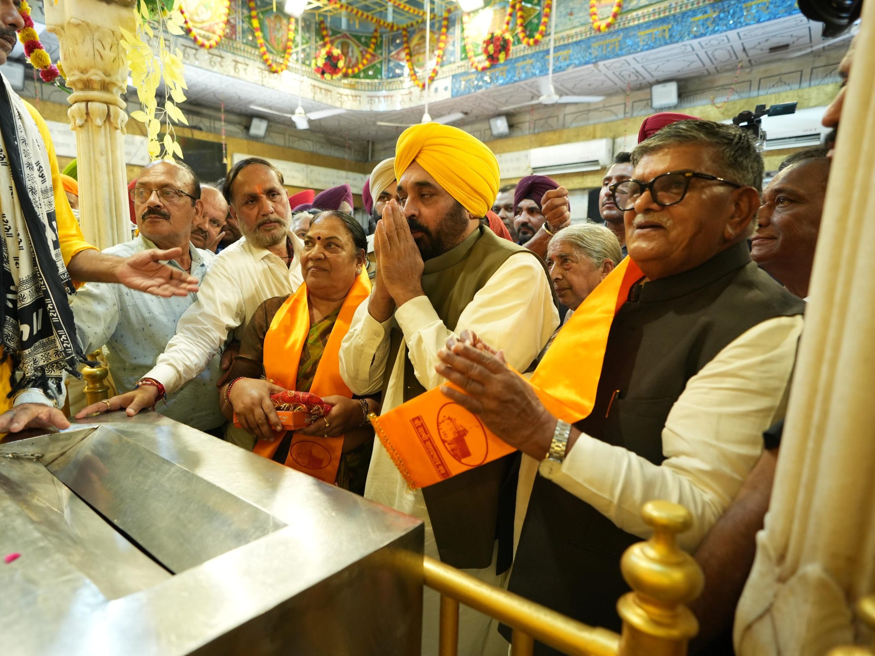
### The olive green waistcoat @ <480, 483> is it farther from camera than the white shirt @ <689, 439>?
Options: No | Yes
Yes

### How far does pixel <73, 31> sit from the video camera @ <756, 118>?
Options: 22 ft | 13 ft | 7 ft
7 ft

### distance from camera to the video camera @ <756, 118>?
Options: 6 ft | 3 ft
6 ft

